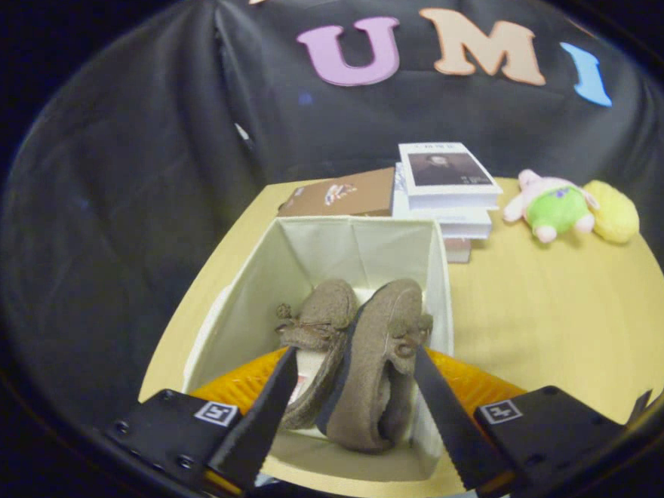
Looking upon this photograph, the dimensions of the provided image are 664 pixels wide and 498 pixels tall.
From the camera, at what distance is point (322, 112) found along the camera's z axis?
73.9cm

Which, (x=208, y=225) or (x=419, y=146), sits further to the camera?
(x=208, y=225)

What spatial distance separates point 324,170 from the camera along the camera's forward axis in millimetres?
926

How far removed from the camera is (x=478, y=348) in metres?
0.273

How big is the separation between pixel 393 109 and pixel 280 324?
76.5 cm

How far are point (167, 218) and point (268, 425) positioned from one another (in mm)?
692

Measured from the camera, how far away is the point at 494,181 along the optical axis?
0.365m

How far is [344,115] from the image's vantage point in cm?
72.9

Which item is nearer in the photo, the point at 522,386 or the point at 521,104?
the point at 522,386

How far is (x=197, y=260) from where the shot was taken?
683mm

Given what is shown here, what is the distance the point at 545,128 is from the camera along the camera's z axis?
459mm

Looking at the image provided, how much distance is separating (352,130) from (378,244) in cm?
66.7

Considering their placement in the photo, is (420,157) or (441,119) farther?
(441,119)

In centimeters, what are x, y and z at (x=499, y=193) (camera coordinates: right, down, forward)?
(27.5, -11.2, 33.7)

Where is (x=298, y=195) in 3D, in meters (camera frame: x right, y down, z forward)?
(-0.089, -0.159, 0.623)

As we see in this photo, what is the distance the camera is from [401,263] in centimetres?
29.8

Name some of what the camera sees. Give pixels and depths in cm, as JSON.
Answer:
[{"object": "white fabric storage box", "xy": [336, 253], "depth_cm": 32.1}, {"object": "wooden table", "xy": [554, 317], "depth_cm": 25.5}]

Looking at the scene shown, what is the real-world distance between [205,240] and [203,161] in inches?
11.79
